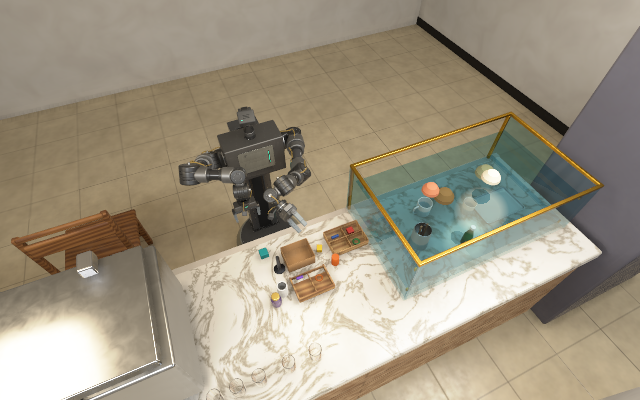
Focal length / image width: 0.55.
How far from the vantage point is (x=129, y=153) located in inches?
155.22

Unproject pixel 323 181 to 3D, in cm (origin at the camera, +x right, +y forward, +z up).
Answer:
(3.6, 367.0, 19.0)

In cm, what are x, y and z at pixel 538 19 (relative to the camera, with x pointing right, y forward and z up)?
(240.6, 393.0, 198.8)

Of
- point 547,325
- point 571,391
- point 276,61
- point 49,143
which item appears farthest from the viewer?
point 276,61

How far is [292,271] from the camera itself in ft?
6.482

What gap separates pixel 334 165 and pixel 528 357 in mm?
2372

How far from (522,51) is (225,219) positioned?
12.867ft

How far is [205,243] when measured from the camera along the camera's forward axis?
3209mm

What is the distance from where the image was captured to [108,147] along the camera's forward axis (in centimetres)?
400.5

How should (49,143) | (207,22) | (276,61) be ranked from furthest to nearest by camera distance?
(276,61) > (207,22) > (49,143)

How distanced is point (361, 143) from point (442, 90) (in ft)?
4.977

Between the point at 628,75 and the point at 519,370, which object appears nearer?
the point at 628,75

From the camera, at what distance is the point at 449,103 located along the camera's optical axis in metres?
4.483

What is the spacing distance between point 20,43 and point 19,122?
0.947 metres

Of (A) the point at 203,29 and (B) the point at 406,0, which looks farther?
(B) the point at 406,0

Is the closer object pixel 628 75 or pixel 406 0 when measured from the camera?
pixel 628 75

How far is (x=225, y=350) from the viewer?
171.8cm

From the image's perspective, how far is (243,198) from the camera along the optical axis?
1.771 metres

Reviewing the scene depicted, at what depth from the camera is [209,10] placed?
4399mm

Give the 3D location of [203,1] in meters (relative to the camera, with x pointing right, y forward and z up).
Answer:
(-1.404, 4.300, 2.392)

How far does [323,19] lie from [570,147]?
13.260ft

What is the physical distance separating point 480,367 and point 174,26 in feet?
15.697

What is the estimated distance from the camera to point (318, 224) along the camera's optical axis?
2.178 meters
